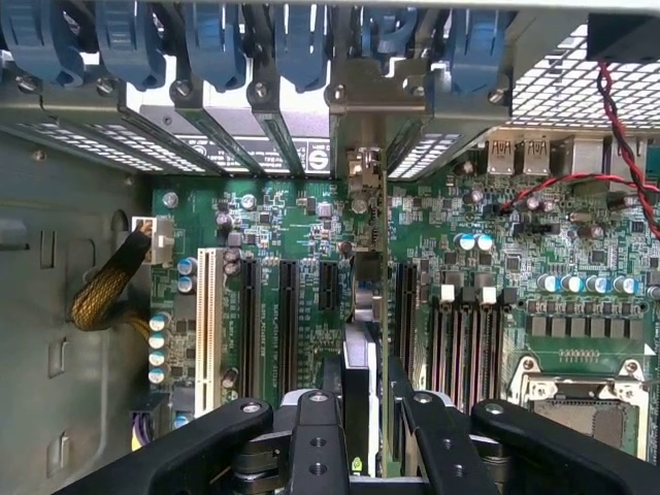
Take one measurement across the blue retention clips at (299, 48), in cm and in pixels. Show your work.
Physical span ~ 1.1 cm
Edges: (276, 49), (324, 47)
Span in pixels = sqrt((324 - 276)**2 + (49 - 47)**2) = 48 px
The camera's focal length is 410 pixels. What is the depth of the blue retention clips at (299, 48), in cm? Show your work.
Distance from the camera = focal length * physical span / span in pixels = 410 * 1.1 / 48 = 9.4 cm
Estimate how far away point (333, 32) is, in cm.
9.8
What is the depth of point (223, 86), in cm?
9.9
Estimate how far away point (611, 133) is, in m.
0.18
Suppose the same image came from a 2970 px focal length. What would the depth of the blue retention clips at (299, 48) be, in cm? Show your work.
Distance from the camera = focal length * physical span / span in pixels = 2970 * 1.1 / 48 = 68.1 cm
